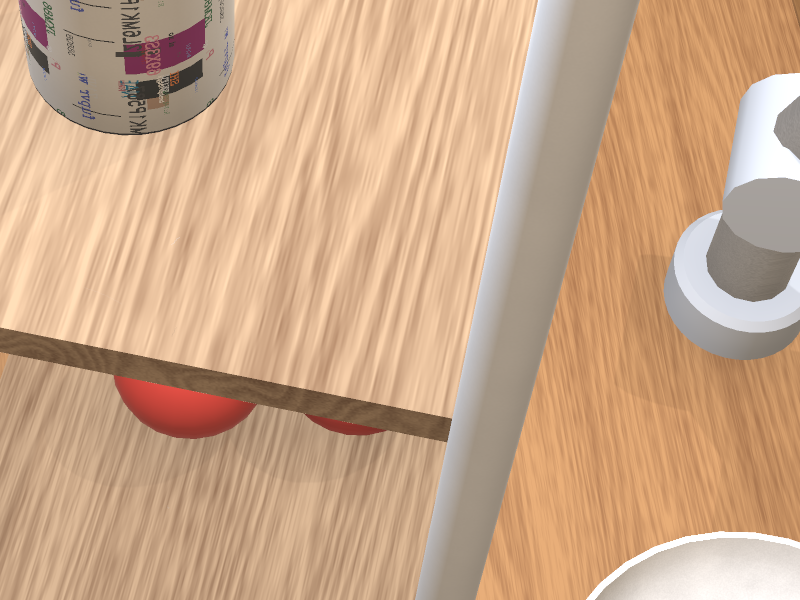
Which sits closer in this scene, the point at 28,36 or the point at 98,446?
the point at 28,36

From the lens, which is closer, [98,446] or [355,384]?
[355,384]

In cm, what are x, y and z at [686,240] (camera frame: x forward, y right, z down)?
(95.9, 14.5, -3.0)

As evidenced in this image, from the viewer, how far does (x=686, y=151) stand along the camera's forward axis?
3.386 ft

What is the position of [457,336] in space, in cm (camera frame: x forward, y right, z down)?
(56.8, 1.7, 1.1)

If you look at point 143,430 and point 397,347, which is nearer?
point 397,347

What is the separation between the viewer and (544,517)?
0.910 meters

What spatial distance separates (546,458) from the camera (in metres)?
0.927

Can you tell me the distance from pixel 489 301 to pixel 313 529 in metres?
0.417

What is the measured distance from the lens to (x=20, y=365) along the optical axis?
0.915 m

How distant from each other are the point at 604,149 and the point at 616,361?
0.133 m

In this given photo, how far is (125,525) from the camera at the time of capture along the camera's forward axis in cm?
87.5

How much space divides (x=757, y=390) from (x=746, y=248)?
0.086 metres

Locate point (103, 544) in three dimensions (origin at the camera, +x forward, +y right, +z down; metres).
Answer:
(0.869, -0.136, 0.112)

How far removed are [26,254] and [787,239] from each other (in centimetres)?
42.2

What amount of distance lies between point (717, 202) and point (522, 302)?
56.0cm

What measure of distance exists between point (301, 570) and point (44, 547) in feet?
0.387

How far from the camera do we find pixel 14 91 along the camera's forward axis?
604 millimetres

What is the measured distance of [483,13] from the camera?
63.5 cm

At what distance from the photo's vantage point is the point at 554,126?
0.414 m

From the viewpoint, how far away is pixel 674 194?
3.334 feet
